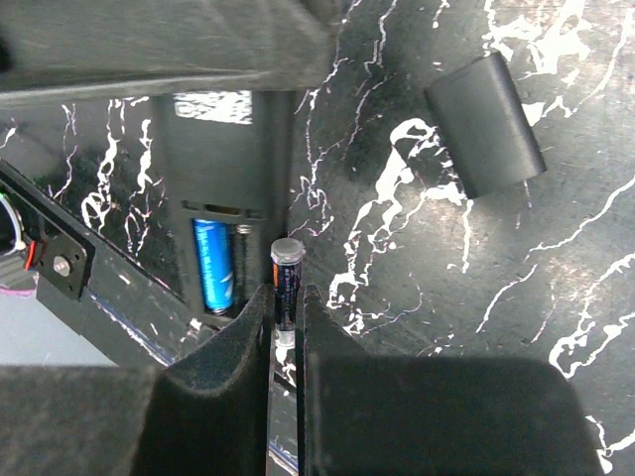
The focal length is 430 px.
Question: Which is further off, the blue battery at pixel (213, 267) or the loose battery cover at pixel (484, 124)?
Answer: the loose battery cover

Question: Compute the depth of the black remote control at pixel (225, 169) in camera coordinates. Answer in centimeters.
Answer: 11.8 cm

Question: From the camera's point of view, is the black battery at pixel (286, 268) more than 8 cm away?
Answer: yep

Question: Need to know if the desk at pixel (633, 297) is further from the camera than pixel (514, 349).
Answer: nope

Question: Report the depth value at pixel (316, 32). Answer in centimeters.
Answer: 8.9 cm

Question: Quick check: how far is the blue battery at pixel (213, 267) from pixel (35, 208)? Answer in centimeters.
Answer: 32.7 cm

